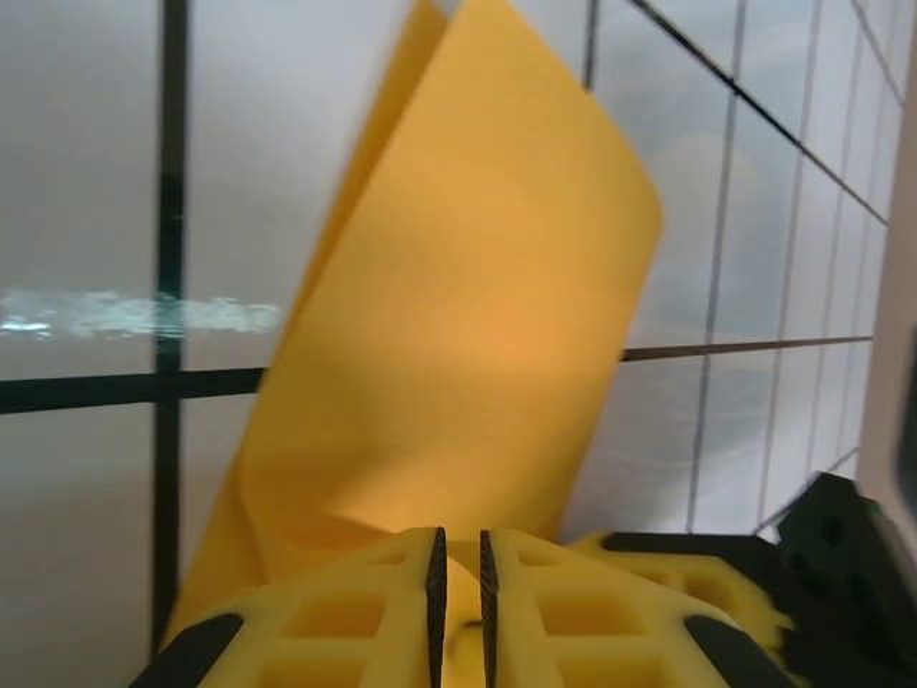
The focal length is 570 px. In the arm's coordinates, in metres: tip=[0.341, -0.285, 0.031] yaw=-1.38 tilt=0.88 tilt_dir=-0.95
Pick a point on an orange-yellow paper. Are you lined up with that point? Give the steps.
Orange-yellow paper: at (434, 387)
Spot straight below the gripper: (378, 515)
Offset right in the picture ≈ 0.014 m
Offset up in the picture ≈ 0.023 m
Picture right, in the arm's axes = (cos(yaw), sin(yaw)) = (cos(-1.38), sin(-1.38)) = (0.190, -0.982)
Picture up, in the arm's axes = (-sin(yaw), cos(yaw)) = (0.982, 0.190)
Move = offset right × picture right + offset up × picture up = 0.014 × (0.190, -0.982) + 0.023 × (0.982, 0.190) = (0.025, -0.009) m
Target = tip + move = (0.341, -0.285) + (0.025, -0.009) = (0.366, -0.294) m
Distance to move = √(0.025² + (-0.009)²) = 0.027 m
Lined up (within 0.02 m)? 0.027 ≥ 0.02, so no
